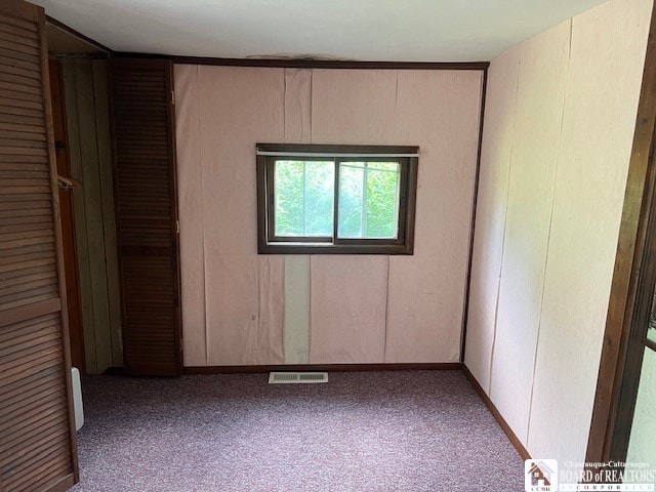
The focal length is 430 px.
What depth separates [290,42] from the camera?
2.21 m

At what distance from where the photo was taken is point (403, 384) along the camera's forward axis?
9.25ft

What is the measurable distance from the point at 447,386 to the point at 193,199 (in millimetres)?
2046

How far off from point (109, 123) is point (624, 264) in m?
2.73

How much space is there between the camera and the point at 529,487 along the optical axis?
1.90 meters

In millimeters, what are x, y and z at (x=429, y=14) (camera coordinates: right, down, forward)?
(422, -955, 1761)

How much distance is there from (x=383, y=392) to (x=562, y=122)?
6.03 ft

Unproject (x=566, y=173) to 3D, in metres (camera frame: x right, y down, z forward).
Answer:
(1.00, -0.30, 1.79)

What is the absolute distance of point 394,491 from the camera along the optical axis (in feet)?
6.19

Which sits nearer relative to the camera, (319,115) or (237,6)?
(237,6)

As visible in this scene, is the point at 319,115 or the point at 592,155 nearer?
the point at 592,155

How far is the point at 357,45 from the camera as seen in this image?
7.38ft

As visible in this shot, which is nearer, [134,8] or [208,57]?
[134,8]

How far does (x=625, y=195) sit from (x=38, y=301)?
86.2 inches

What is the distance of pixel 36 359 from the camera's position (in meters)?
1.69

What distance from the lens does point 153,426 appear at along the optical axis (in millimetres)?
2332

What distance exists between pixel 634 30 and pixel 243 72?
1974 millimetres

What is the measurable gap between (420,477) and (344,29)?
210 cm

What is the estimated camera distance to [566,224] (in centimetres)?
178

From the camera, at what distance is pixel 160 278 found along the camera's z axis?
272 centimetres

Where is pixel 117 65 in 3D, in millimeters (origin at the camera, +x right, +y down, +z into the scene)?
(-1226, -1053, 2480)
